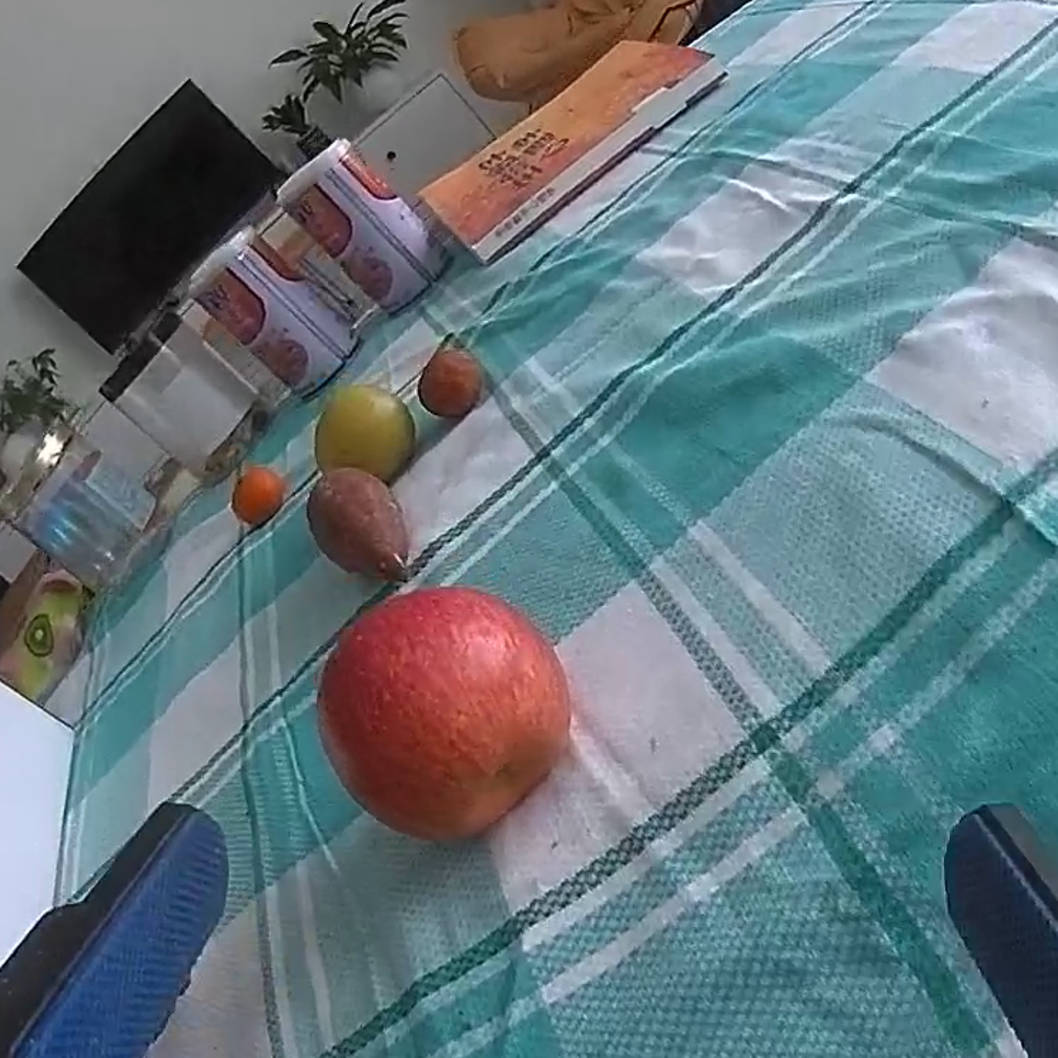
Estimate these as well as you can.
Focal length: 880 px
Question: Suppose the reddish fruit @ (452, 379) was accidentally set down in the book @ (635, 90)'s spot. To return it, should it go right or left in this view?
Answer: left

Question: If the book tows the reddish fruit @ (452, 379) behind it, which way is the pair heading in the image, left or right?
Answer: right

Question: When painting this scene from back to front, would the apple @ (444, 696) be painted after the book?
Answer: yes

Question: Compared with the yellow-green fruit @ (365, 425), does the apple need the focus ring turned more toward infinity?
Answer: no

